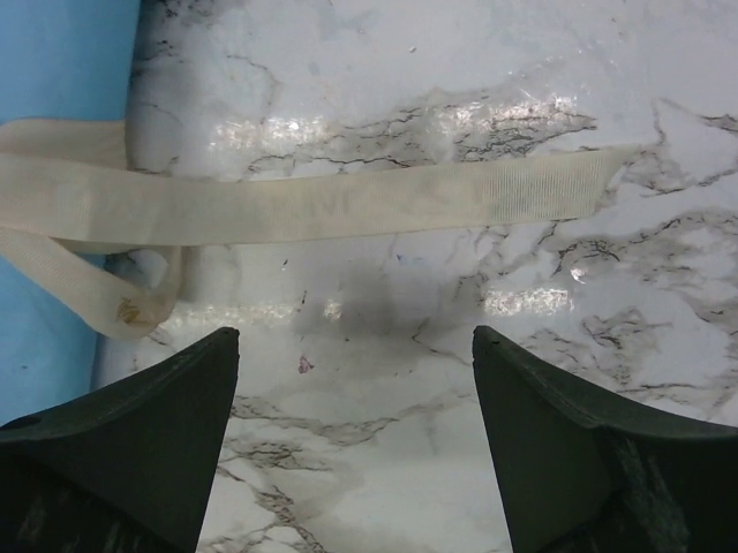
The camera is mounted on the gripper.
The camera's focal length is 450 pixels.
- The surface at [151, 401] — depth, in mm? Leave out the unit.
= 90
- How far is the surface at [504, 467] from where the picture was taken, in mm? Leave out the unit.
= 115
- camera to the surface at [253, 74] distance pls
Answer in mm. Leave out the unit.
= 176
